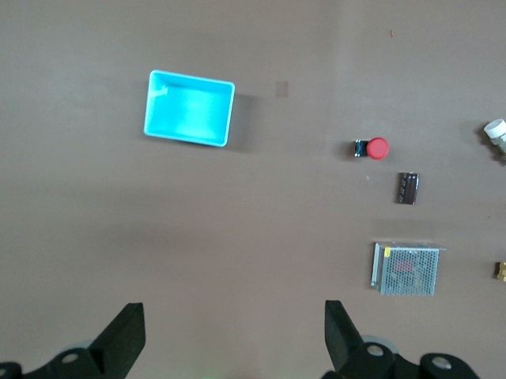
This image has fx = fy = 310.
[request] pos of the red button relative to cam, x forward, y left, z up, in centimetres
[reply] (52.7, -21.2, 8.0)
